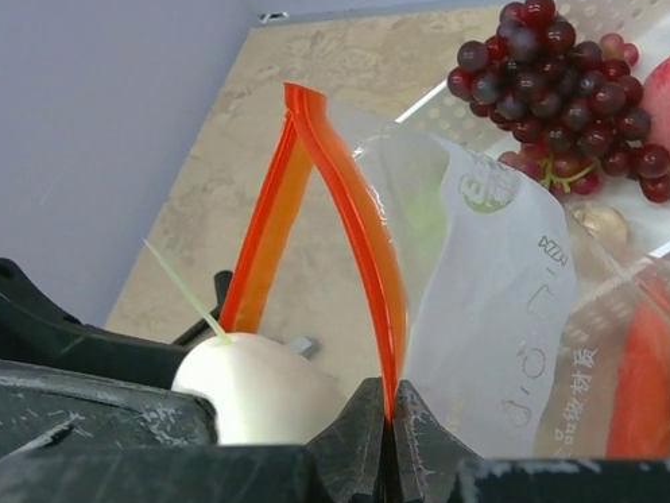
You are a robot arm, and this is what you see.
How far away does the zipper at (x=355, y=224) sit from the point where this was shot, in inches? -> about 5.3 in
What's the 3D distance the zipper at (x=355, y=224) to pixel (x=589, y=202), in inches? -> about 12.4 in
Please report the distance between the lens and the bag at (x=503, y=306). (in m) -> about 0.164 m
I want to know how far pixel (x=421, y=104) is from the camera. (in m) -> about 0.436 m
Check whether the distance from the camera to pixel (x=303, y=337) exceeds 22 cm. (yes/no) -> yes
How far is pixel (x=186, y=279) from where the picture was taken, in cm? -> about 69.0 cm
